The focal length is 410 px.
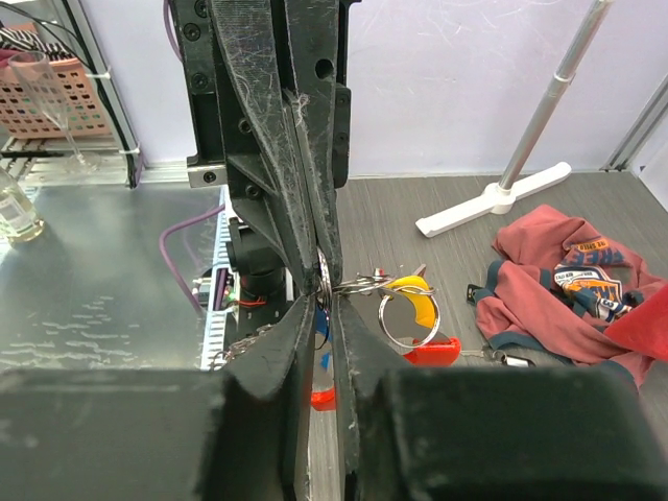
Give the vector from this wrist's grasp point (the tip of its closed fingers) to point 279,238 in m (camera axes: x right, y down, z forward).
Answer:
(-0.018, -0.025, 0.023)

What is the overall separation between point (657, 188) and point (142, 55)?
0.987 meters

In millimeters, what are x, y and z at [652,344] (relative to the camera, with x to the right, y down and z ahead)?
(357, 99, 446)

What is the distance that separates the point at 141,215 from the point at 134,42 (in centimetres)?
27.9

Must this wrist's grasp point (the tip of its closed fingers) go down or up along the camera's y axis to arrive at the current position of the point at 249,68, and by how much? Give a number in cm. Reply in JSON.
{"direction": "up", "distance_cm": 8.4}

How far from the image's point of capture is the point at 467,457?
30 millimetres

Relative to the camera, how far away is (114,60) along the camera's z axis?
64.7 centimetres

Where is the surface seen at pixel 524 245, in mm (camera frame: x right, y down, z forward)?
(302, -15, 628)

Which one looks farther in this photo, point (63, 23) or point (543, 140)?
point (543, 140)

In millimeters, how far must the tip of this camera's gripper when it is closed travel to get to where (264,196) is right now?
65

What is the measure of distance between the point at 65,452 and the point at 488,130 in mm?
899

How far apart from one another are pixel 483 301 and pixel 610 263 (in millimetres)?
194

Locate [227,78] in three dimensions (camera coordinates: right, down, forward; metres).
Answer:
(-0.040, -0.069, 0.159)

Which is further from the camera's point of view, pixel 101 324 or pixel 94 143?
pixel 94 143

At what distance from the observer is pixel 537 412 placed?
32 mm

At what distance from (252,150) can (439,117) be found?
2.284 ft

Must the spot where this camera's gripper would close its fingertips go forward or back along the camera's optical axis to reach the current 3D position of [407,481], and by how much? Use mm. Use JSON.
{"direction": "back", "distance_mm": 116}

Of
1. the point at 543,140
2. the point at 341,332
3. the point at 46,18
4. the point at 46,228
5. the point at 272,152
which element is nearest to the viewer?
the point at 341,332

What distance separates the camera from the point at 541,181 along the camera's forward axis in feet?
2.576

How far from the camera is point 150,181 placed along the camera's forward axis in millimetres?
782

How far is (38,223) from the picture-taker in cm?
68.3

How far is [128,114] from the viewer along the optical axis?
718mm

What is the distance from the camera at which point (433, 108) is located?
0.773m

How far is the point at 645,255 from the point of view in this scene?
704 millimetres

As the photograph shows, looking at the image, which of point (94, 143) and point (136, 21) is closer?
point (136, 21)

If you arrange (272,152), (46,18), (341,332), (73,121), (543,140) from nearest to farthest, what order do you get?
1. (341,332)
2. (272,152)
3. (46,18)
4. (73,121)
5. (543,140)

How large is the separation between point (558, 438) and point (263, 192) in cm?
17.0
